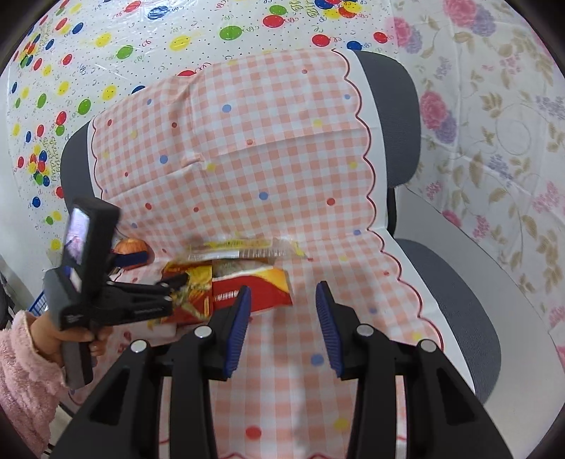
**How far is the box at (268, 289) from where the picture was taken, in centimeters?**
27.8

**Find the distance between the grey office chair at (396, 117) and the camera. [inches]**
11.4

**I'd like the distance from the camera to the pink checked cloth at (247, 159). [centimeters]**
32.9

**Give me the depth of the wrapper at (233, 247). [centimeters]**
32.4

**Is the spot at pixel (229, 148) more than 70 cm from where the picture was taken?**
no

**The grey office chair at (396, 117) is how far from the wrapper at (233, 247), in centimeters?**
34.8

